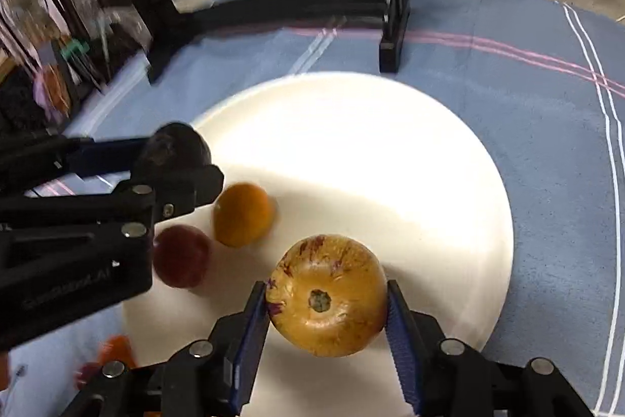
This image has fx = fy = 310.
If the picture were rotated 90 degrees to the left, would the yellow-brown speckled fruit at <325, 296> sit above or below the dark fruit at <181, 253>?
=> Above.
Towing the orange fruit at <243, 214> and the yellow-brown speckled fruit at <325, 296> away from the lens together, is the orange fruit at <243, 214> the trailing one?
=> No.
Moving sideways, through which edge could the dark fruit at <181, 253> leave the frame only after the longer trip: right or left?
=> Right.
